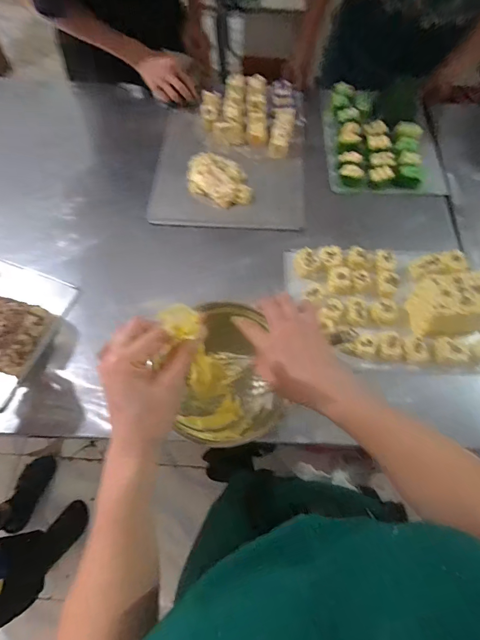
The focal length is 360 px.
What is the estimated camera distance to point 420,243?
2.623ft

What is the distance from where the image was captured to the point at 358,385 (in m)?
0.384

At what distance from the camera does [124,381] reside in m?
0.293

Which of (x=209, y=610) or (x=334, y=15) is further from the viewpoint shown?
(x=334, y=15)

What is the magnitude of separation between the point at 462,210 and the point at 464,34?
48.2 cm

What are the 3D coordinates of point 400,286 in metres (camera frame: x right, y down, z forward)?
(0.315, -0.065, 0.698)

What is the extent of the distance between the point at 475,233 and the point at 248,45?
2.059 m

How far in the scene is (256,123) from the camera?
0.876 metres

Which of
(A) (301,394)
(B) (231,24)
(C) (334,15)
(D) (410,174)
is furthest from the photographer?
(B) (231,24)

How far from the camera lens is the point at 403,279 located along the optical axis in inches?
27.46

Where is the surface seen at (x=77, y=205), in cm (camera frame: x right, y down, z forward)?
(-34.7, -24.5, 76.5)

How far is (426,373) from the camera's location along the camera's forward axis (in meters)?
0.609

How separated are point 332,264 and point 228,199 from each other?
0.879 feet

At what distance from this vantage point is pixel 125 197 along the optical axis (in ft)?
2.591

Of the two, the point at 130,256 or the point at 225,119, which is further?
the point at 225,119

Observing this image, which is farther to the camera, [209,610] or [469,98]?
[469,98]

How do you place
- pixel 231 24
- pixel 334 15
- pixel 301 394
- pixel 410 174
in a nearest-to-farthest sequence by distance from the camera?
pixel 301 394 → pixel 410 174 → pixel 334 15 → pixel 231 24

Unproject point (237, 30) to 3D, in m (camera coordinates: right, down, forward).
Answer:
(-0.015, -1.759, 2.165)

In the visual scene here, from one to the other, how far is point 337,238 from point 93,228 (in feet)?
1.722

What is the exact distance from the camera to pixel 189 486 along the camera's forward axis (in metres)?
1.225

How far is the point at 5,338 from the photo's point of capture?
0.590m

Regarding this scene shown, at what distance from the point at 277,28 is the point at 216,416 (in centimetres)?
226.5

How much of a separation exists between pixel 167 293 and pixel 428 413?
0.521 metres
